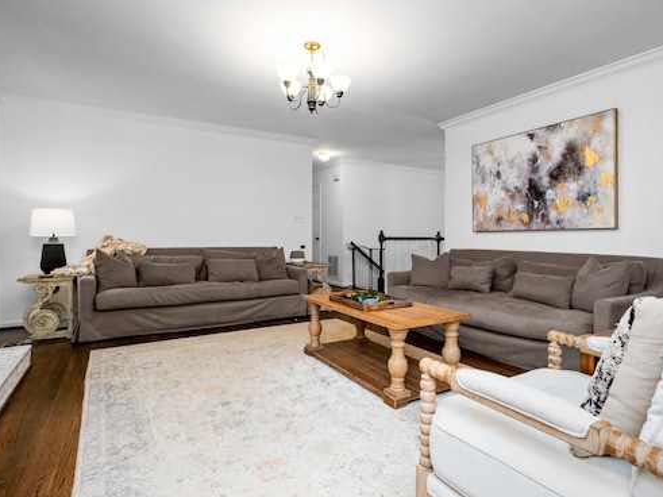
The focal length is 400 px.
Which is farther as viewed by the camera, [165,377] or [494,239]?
[494,239]

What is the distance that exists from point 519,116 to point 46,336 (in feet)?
17.8

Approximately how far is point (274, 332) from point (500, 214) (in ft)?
9.38

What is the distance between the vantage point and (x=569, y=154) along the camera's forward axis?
375 centimetres

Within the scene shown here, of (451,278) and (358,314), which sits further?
(451,278)

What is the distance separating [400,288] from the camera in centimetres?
442

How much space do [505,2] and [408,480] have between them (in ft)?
9.23

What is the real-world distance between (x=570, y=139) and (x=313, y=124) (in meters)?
3.17

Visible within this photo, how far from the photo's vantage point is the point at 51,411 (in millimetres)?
2479

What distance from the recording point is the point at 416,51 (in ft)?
10.5

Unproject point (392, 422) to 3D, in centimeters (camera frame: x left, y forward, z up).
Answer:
(-34, 223, -96)

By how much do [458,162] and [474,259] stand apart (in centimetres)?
134

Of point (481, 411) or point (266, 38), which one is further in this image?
point (266, 38)

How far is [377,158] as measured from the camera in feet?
25.2

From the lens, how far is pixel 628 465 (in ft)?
3.21

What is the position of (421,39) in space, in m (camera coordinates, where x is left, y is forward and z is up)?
(-0.71, 2.98, 1.62)

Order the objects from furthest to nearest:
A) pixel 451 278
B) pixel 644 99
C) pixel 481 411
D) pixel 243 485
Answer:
pixel 451 278 > pixel 644 99 > pixel 243 485 > pixel 481 411

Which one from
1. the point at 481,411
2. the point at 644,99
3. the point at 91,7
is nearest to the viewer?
the point at 481,411

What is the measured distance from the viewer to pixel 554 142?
388 cm

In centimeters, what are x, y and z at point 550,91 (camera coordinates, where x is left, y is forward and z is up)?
(-224, 389, 161)

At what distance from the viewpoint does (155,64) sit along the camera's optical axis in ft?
11.6

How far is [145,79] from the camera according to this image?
3909mm

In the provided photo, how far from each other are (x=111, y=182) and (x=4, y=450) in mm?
3702
